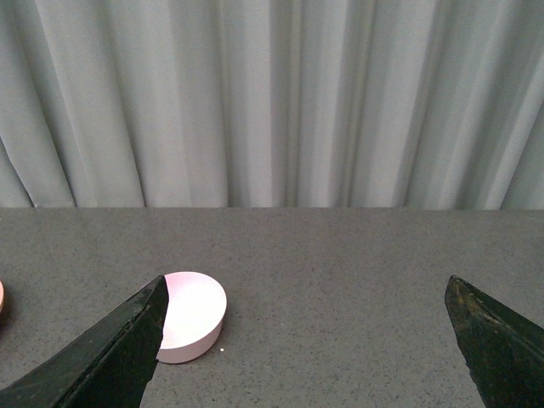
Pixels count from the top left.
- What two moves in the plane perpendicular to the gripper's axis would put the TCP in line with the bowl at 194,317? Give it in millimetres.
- left: 114 millimetres and down: 286 millimetres
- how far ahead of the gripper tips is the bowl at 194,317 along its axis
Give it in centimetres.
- ~24.4 centimetres
